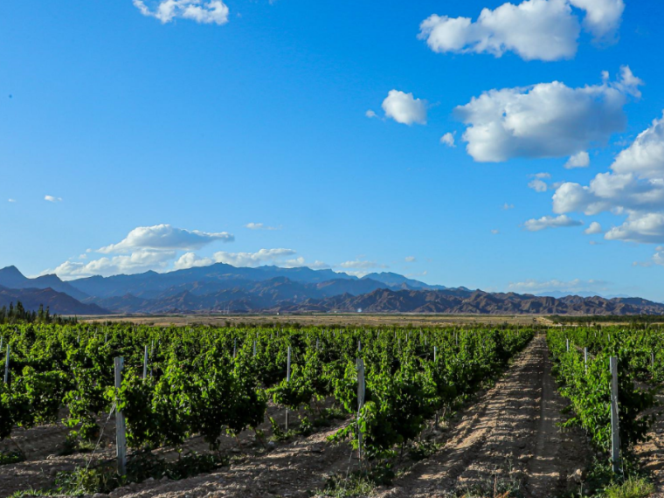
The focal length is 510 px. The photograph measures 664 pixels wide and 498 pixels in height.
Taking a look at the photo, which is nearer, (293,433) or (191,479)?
(191,479)

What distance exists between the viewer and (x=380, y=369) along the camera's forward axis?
19.6m

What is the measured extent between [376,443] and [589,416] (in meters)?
4.71

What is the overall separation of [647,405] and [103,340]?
29068 mm

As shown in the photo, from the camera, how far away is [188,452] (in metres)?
12.2

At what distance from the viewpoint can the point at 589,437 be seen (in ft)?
42.1

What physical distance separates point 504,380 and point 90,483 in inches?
814

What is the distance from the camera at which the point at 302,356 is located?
26.0 metres

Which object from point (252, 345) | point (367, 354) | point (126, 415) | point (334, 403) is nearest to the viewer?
point (126, 415)

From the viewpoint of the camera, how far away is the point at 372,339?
37.2 m

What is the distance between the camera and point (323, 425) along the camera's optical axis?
605 inches

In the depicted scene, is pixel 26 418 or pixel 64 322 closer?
pixel 26 418

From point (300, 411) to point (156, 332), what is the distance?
2561cm

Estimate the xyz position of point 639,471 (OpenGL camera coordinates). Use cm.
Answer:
(610, -441, -969)

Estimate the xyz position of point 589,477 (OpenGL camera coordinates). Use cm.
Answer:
(507, -451, -970)

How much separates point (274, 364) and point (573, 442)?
12.5 meters

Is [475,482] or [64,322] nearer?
[475,482]

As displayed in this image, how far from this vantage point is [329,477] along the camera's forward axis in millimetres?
9822

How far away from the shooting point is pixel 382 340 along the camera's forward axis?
109 ft

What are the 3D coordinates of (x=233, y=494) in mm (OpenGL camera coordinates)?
(-1544, -3900, -8181)

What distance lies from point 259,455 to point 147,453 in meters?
2.73

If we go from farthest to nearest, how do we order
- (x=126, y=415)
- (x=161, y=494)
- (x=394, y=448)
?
(x=394, y=448)
(x=126, y=415)
(x=161, y=494)

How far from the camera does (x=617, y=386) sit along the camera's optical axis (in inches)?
408
